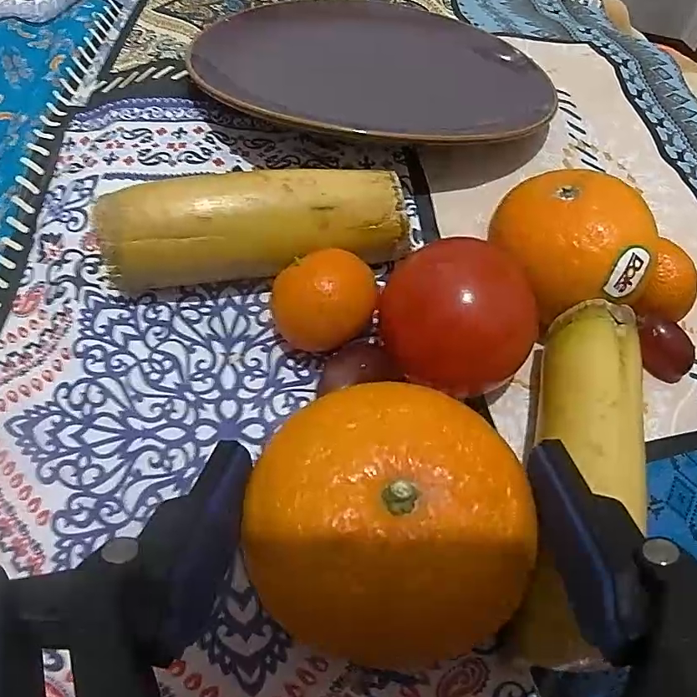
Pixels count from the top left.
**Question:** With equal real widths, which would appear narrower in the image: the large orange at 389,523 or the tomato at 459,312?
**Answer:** the tomato

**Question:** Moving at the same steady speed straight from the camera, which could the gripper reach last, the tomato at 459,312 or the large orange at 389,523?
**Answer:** the tomato

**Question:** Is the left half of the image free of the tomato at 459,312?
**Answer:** yes

